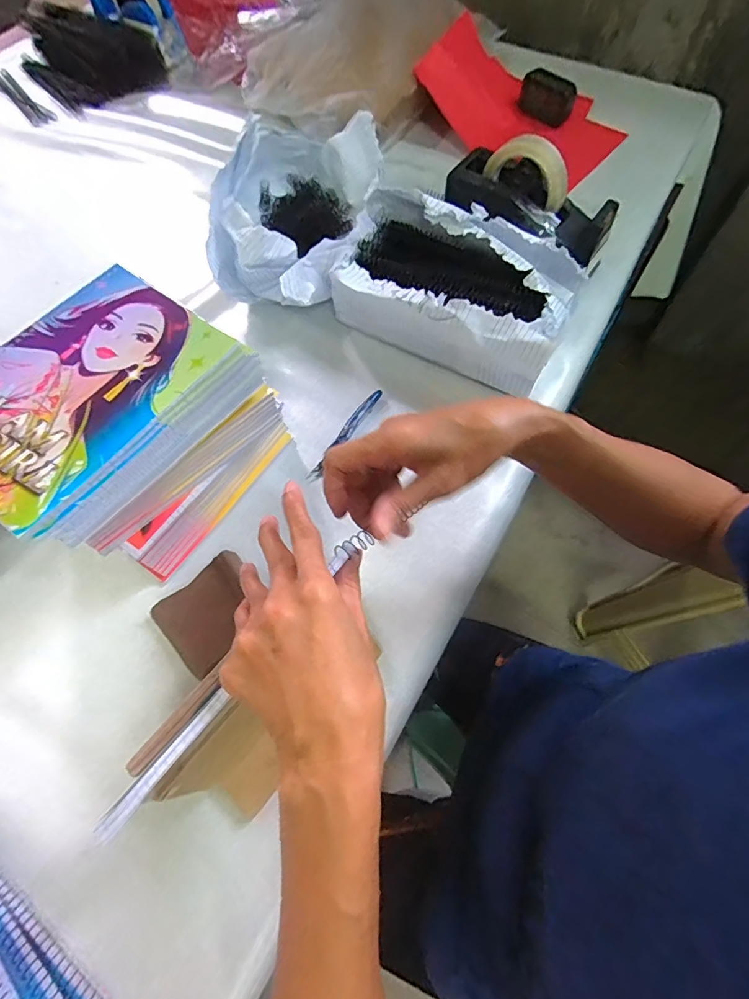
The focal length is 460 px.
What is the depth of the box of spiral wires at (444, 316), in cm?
51.3
